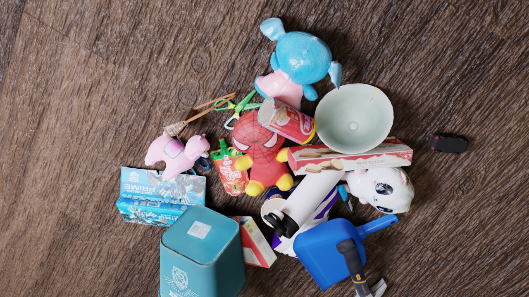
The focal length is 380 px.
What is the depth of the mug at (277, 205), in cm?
96.0
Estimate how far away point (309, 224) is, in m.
0.933
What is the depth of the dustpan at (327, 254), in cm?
96.4
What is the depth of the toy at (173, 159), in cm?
95.3
